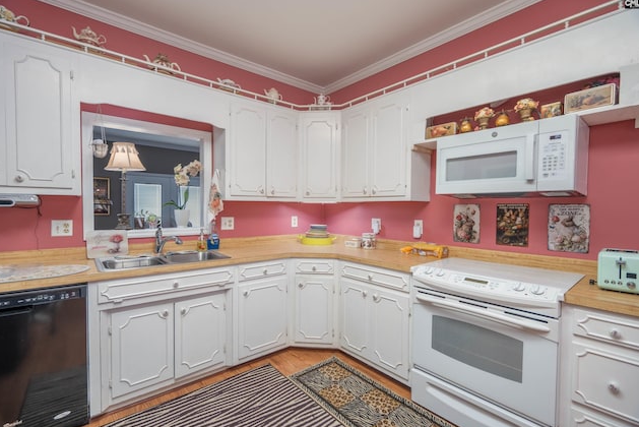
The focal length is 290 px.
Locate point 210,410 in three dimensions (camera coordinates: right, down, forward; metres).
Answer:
(-0.71, 1.28, 1.91)

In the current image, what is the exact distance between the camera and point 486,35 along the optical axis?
7.48ft

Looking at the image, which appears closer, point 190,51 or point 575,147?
point 575,147

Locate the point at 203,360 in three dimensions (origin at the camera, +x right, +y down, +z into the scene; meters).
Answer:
(-0.86, 1.10, 2.20)

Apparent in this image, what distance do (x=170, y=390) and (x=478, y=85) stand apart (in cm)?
304

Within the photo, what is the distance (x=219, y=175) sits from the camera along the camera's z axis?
2701 mm

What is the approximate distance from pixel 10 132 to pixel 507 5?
3.35 metres

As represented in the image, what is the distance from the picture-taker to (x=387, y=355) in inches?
87.3

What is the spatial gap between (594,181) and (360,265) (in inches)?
63.1

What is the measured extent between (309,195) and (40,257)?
215 centimetres

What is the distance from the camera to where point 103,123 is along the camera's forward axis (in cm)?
229

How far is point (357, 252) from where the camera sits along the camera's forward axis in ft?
8.77

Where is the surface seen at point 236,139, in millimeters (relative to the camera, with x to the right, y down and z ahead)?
(-753, -664, 2671)

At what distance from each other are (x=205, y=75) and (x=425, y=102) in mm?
2019

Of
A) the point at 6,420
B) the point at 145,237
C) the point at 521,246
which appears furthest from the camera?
the point at 145,237

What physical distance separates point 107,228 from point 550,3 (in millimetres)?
3569

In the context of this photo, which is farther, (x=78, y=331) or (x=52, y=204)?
(x=52, y=204)

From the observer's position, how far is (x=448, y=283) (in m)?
1.78

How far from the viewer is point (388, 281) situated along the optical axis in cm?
220

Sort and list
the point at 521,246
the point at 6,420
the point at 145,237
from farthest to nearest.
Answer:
1. the point at 145,237
2. the point at 521,246
3. the point at 6,420

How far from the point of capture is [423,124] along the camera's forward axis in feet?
7.63

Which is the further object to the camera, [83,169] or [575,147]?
[83,169]

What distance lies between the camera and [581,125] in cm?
166
